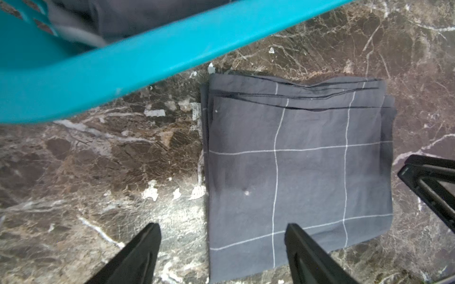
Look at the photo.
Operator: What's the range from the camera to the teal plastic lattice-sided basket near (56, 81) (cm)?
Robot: roughly 4.4 centimetres
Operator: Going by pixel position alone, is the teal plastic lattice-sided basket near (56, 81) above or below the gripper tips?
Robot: above
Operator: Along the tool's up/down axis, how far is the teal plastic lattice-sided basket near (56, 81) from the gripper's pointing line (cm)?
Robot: up 8.2 centimetres
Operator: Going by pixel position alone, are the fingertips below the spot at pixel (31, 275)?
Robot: no
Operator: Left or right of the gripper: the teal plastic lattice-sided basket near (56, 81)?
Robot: left
